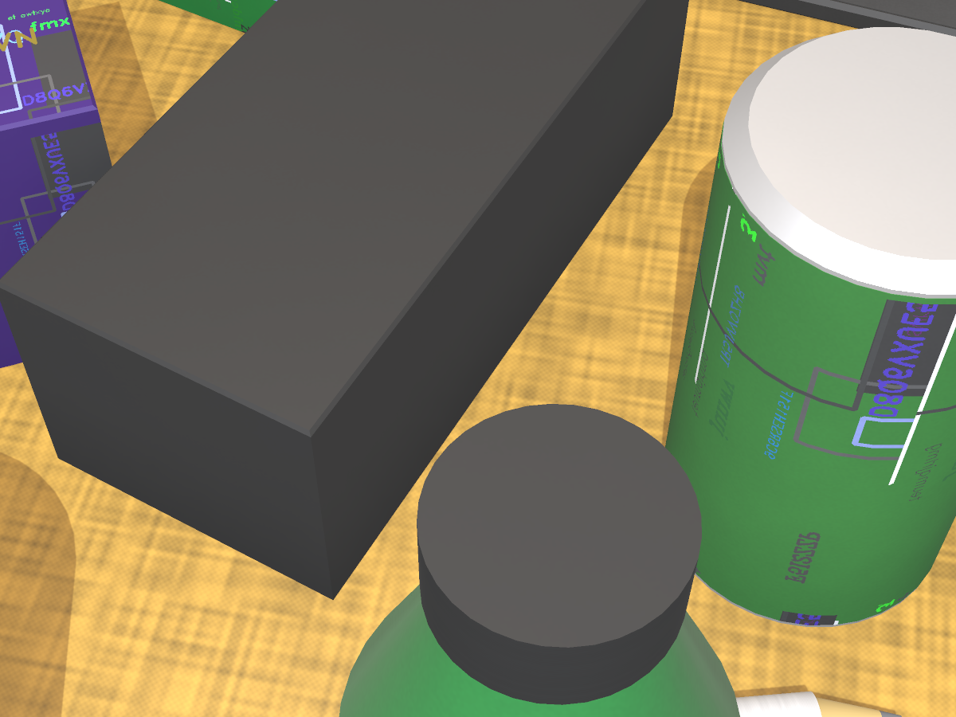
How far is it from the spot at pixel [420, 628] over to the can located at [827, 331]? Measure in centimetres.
11.5 centimetres

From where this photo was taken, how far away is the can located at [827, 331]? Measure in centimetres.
26.7 centimetres

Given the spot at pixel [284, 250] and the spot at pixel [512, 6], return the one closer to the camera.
the spot at pixel [284, 250]

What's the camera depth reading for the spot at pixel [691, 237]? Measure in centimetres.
41.9 centimetres

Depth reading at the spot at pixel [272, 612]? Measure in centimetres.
34.8 centimetres

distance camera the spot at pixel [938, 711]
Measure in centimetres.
33.5 centimetres

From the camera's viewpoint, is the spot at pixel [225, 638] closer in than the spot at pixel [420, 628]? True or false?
false

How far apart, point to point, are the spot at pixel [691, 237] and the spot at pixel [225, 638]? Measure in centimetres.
16.7 centimetres

